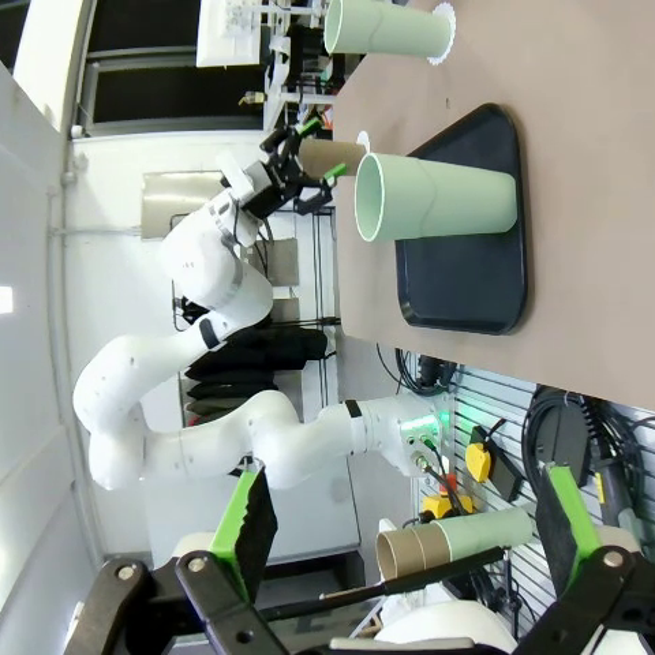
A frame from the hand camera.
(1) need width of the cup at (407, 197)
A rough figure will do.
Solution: Looks like 0.07 m.
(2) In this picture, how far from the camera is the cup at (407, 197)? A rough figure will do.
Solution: Somewhere near 0.44 m.
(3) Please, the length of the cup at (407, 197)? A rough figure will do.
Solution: It measures roughly 0.17 m.
